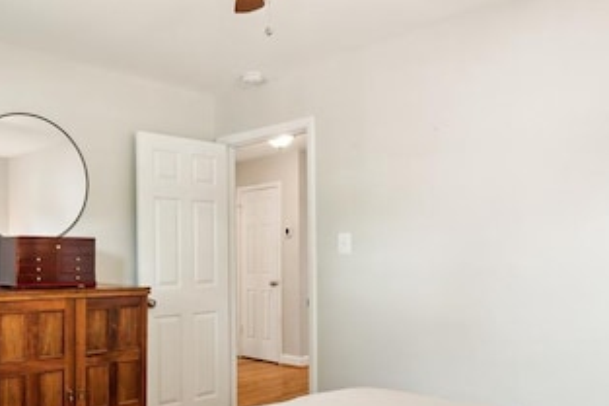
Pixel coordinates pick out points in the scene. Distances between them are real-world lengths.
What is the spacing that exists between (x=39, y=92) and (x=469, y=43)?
2.32m

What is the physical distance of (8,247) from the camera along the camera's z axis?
2688 millimetres

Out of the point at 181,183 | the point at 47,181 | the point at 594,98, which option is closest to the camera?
the point at 594,98

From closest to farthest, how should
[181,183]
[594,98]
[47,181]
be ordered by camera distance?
[594,98]
[47,181]
[181,183]

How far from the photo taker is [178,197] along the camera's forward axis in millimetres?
3644

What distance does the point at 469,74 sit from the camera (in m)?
2.94

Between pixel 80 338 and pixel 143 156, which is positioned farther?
pixel 143 156

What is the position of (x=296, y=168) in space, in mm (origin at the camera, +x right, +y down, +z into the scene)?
(-126, -357, 6202)

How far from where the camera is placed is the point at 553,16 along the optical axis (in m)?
2.71

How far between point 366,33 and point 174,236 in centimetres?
166

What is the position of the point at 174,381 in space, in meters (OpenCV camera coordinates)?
(-0.85, 1.15, 3.45)

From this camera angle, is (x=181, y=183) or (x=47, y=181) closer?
(x=47, y=181)

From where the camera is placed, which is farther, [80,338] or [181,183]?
[181,183]

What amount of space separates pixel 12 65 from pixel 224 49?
1.18m

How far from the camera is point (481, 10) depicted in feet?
9.55

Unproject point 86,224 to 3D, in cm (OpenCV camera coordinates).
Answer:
(-134, 13, 330)

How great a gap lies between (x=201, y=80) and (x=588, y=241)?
8.09ft

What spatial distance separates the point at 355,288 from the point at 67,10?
2.08 m

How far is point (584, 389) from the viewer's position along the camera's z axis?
249 cm

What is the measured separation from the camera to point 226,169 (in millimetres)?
3983

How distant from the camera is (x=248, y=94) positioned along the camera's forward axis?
3935 millimetres

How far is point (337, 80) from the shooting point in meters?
3.45

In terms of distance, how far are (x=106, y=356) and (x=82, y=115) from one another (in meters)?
1.49
